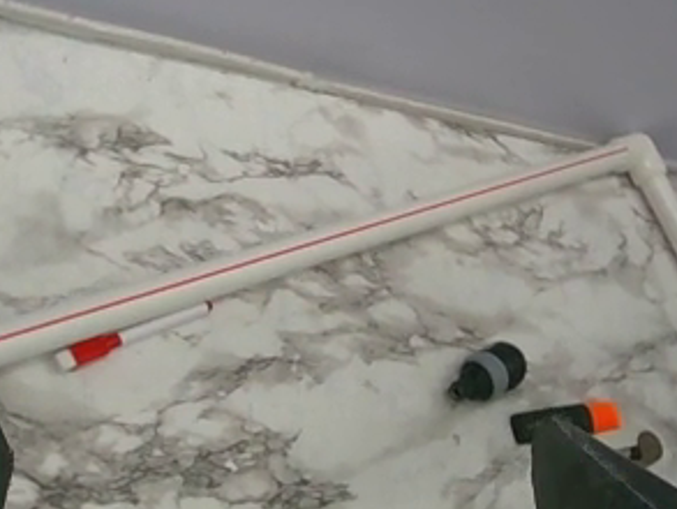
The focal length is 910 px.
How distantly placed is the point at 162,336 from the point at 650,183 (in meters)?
0.538

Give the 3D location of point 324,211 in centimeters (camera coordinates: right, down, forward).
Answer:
(-1.1, -3.2, 69.5)

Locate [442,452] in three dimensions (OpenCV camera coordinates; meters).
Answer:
(0.075, 0.144, 0.654)

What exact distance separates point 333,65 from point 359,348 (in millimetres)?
241

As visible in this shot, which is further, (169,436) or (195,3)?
(195,3)

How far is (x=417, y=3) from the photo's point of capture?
0.694 metres

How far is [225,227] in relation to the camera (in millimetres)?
641

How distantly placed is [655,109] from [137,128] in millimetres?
503

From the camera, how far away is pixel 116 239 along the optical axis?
59.3cm

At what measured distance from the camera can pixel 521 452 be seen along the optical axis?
0.692 m

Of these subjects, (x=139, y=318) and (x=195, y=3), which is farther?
(x=195, y=3)

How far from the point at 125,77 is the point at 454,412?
342 mm

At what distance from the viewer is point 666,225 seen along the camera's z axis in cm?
90.0

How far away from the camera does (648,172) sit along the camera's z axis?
2.936 ft

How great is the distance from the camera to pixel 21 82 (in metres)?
0.607

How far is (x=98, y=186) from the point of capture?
1.977ft

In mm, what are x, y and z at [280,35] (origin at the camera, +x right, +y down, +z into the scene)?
(-45, -167, 709)

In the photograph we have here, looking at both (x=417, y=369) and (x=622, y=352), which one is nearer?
(x=417, y=369)

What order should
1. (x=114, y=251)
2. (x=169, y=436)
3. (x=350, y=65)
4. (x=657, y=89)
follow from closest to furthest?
1. (x=169, y=436)
2. (x=114, y=251)
3. (x=350, y=65)
4. (x=657, y=89)

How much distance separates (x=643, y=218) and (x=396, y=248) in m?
0.314

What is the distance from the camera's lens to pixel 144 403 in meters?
0.553

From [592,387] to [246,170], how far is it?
34.4cm

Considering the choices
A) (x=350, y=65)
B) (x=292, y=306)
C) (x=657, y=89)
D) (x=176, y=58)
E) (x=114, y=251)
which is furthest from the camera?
(x=657, y=89)
